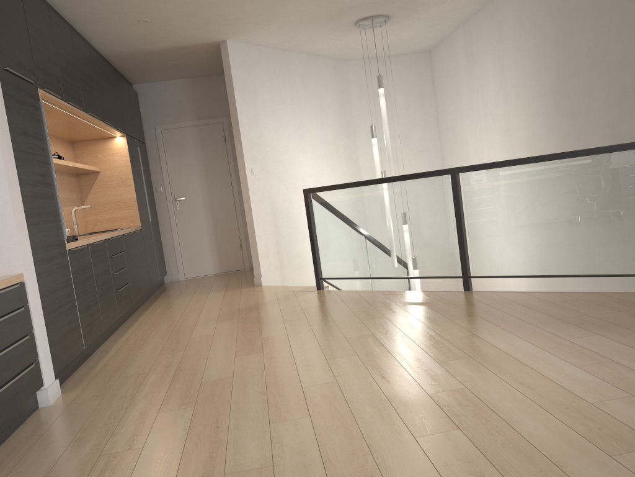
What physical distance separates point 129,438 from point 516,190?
312 cm

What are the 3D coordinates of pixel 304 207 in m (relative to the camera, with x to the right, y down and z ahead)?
(-0.16, -0.39, 6.80)

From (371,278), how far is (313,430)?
2.85 metres

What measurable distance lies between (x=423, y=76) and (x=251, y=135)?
3041mm

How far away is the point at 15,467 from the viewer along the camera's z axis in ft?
7.59

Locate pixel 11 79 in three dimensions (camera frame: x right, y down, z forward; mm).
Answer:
(-1793, -932, 3222)

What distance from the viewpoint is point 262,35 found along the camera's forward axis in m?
5.95

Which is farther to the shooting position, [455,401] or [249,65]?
[249,65]

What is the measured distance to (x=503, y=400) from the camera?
230cm

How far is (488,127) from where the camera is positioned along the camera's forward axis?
6340 mm

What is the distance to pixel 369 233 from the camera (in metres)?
4.98

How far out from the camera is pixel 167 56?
20.4 ft

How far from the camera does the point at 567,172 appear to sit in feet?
12.8

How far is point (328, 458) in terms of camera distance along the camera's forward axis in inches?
79.6

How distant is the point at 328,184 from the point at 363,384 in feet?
15.5

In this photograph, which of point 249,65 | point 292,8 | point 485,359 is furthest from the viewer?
point 249,65

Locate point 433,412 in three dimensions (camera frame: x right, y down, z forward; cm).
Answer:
(48, 72, 228)

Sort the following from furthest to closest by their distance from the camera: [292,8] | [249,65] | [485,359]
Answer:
[249,65], [292,8], [485,359]

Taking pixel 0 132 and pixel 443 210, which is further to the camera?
pixel 443 210

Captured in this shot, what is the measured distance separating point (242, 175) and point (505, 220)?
300 cm

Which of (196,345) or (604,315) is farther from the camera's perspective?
(196,345)

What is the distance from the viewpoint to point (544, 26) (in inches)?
194

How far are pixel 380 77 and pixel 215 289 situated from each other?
3007 mm
